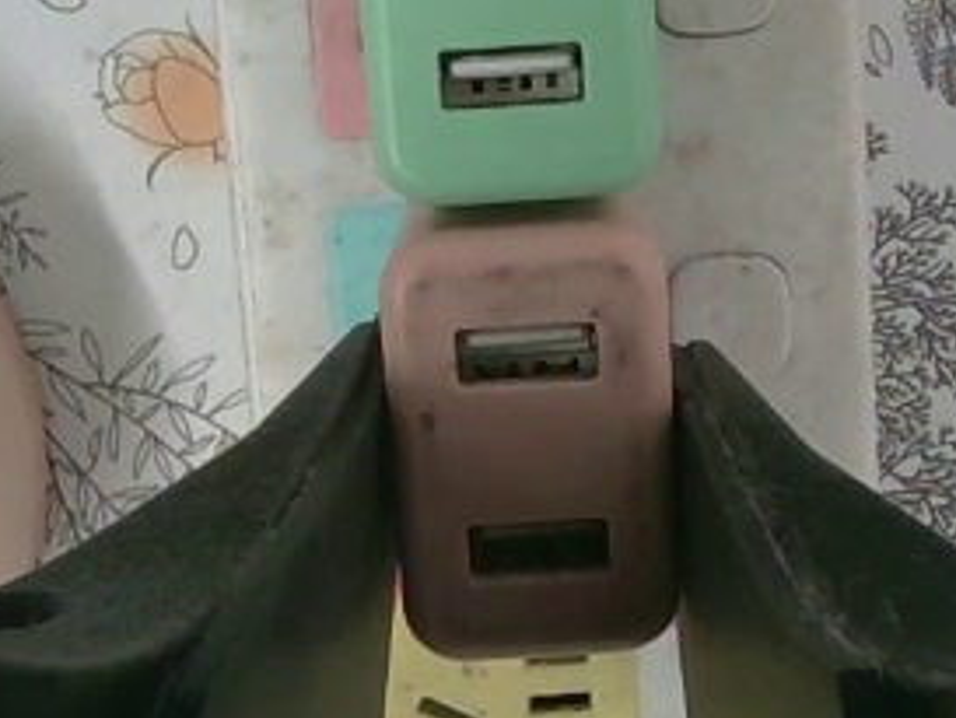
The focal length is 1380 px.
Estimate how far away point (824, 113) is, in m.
0.17
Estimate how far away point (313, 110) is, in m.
0.17
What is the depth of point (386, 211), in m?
0.17
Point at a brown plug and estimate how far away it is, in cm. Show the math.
Pixel: (530, 369)
Edge pixels: (520, 210), (541, 654)
Span in the image = sqrt((541 - 520)^2 + (654 - 210)^2) = 444 px
Actual span ≈ 4.0 cm
Depth = focal length * actual span / span in the image = 1380 * 4.0 / 444 = 12.4 cm
